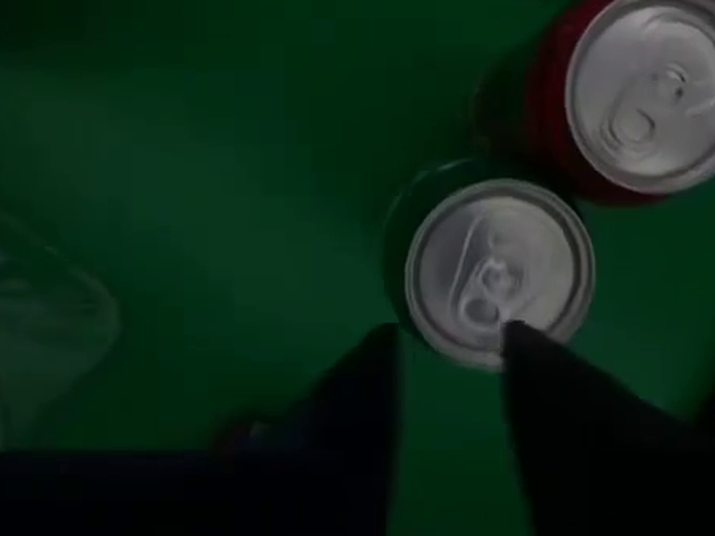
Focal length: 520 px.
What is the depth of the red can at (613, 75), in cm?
15.0
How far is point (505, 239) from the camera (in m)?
0.152
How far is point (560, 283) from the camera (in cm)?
15.4
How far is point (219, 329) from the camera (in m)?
0.282
